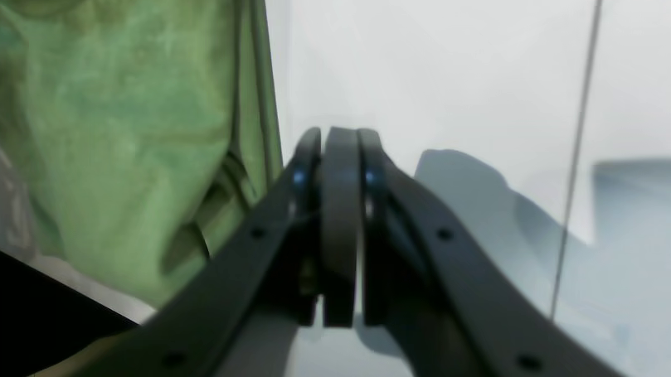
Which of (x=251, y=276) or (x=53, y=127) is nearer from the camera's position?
(x=251, y=276)

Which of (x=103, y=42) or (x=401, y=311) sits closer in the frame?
(x=401, y=311)

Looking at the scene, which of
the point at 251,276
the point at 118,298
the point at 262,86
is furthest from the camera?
the point at 118,298

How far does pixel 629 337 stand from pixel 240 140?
0.572ft

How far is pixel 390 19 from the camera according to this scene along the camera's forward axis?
16.7 centimetres

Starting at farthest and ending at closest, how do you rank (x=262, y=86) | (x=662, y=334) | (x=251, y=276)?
(x=262, y=86)
(x=662, y=334)
(x=251, y=276)

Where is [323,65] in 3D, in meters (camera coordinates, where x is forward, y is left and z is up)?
(0.188, 0.005, 0.051)

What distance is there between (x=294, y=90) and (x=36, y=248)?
1.103 feet

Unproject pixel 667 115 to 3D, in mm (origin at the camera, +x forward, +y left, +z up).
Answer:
(125, -94, 21)

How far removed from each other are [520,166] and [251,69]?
12.3 centimetres

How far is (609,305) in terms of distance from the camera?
145mm

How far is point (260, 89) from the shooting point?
21.0 centimetres

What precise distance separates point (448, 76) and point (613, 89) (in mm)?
51

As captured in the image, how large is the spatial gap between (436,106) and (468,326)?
0.115 metres

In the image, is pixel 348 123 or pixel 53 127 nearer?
pixel 348 123

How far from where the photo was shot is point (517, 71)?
0.145m

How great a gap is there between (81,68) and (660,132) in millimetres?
270

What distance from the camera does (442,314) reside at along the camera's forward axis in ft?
0.230

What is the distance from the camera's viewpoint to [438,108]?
0.538 ft

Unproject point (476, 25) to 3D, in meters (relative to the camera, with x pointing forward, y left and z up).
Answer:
(0.150, -0.047, 0.054)

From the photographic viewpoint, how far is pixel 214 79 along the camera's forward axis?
21.0 cm

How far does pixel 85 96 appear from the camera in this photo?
0.257 meters

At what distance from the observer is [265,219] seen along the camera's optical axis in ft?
0.285
